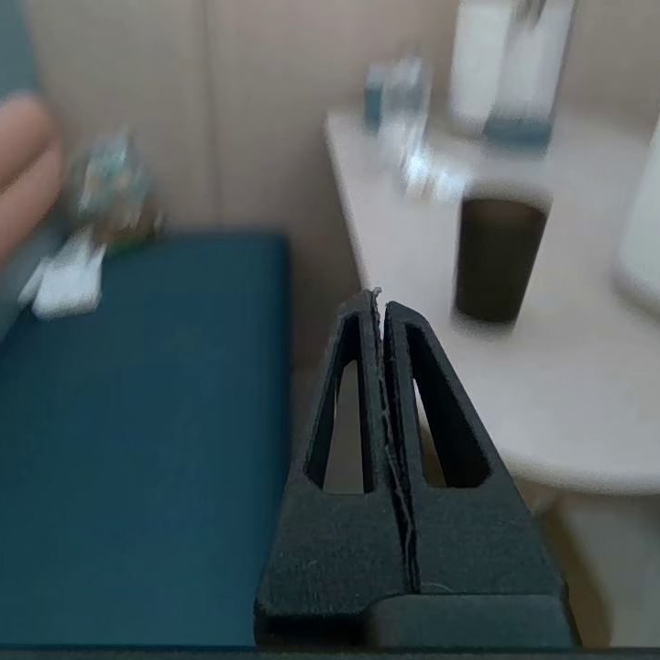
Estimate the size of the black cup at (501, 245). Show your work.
Physical span ≈ 10.8 cm
Edges: (494, 321), (506, 199)
Span in the image = √((506 − 494)² + (321 − 199)²) = 123 px
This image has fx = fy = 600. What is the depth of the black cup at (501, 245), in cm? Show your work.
Distance from the camera = focal length × physical span ÷ span in the image = 600 × 10.8 ÷ 123 = 52.7 cm
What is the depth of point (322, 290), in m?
1.62
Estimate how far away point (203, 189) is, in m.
1.43
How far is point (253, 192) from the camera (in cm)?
145.0
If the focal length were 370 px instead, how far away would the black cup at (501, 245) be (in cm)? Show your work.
Distance from the camera = focal length × physical span ÷ span in the image = 370 × 10.8 ÷ 123 = 32.5 cm
